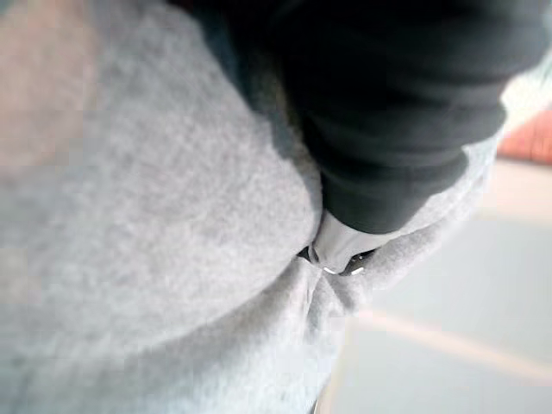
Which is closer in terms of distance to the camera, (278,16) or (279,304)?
(278,16)

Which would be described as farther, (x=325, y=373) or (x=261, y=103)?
(x=325, y=373)

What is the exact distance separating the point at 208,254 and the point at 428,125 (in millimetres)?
49

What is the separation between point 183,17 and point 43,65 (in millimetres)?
21

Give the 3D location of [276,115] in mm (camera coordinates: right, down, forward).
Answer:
(-1, -22, 57)

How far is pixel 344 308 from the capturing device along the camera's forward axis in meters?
0.107

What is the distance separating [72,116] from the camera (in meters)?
0.036

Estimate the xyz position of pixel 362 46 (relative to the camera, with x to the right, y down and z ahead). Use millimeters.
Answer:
(14, -28, 44)

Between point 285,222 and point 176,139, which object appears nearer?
point 176,139

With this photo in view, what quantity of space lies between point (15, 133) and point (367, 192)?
0.062 metres

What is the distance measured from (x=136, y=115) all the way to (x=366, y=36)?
0.128ft

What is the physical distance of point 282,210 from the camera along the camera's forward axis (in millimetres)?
67

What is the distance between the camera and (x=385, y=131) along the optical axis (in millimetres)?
50

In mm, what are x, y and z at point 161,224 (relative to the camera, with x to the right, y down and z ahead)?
(-21, 2, 45)

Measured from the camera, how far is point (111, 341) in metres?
0.073

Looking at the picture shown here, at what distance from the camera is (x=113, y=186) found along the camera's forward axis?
3.9cm

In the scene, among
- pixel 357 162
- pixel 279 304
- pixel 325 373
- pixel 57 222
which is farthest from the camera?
pixel 325 373

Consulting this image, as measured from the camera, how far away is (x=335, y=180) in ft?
0.209

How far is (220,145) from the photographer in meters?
0.048

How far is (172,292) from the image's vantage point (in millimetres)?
73

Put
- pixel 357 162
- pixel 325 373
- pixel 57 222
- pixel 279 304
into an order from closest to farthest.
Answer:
pixel 57 222
pixel 357 162
pixel 279 304
pixel 325 373

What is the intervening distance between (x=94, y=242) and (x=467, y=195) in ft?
0.340
